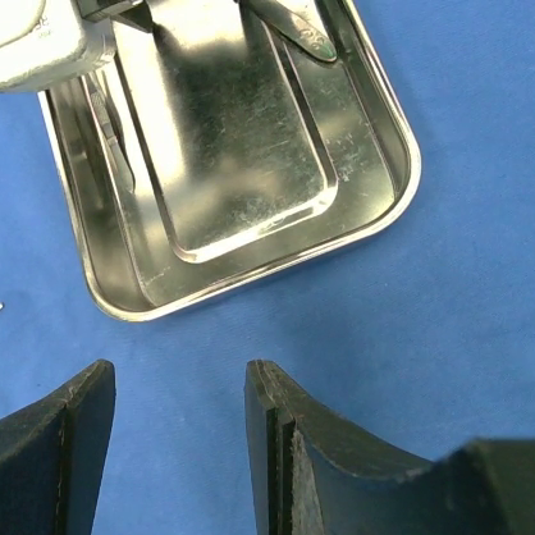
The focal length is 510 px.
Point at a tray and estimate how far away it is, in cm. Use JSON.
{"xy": [271, 156], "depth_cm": 26.6}
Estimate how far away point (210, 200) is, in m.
0.28
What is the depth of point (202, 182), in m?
0.28
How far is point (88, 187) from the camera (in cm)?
27.4
